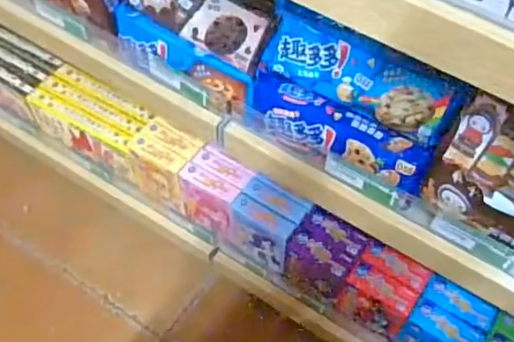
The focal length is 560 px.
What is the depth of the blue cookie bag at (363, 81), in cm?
60.3
